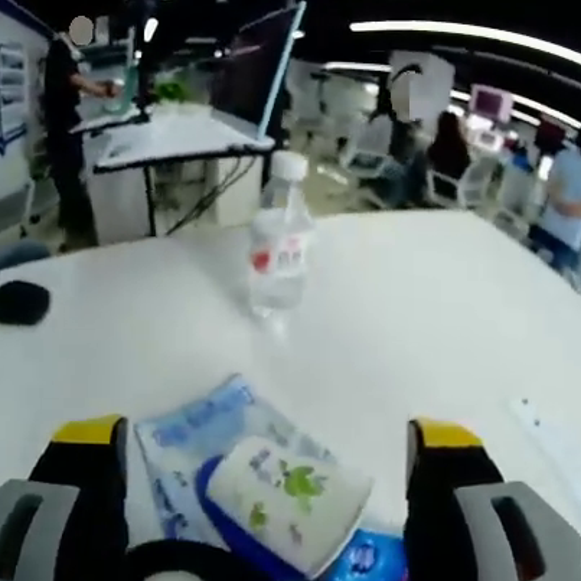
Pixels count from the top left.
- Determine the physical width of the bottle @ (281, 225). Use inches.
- Roughly 2.2 inches.
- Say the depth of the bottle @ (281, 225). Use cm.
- It's about 27.1 centimeters away.
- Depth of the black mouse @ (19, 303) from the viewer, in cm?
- The black mouse @ (19, 303) sits about 28.6 centimeters away.
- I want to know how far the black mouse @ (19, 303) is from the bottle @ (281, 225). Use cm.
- I'd say 32.4 centimeters.
